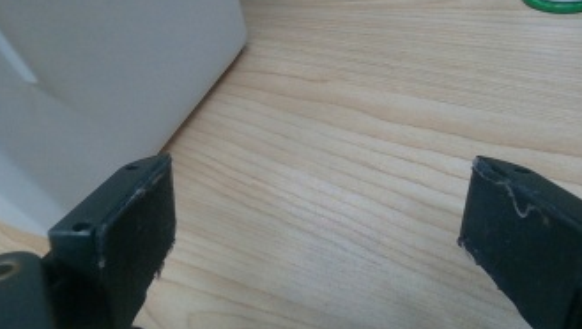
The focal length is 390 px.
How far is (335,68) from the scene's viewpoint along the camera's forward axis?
20.7 cm

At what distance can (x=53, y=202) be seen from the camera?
0.136 m

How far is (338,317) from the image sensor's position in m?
0.122

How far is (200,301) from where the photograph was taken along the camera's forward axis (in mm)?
133

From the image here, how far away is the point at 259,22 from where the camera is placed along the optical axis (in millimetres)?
256

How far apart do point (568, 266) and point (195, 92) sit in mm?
169

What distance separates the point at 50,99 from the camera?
0.126m

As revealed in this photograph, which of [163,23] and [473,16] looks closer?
[163,23]

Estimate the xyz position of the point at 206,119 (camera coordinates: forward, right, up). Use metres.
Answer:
(0.198, -0.044, 0.023)

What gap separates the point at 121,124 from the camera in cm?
15.6

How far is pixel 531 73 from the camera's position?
0.178m

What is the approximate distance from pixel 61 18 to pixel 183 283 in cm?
10.0

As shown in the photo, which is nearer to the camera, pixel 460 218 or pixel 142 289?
pixel 142 289

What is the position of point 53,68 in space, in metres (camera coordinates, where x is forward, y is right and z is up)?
(0.124, -0.079, 0.032)

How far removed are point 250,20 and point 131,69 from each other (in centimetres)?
12.7

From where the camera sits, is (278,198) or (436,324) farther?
(278,198)

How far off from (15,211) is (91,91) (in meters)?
0.051

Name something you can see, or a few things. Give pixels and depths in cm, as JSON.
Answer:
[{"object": "box wall", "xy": [84, 46], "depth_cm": 13.3}]
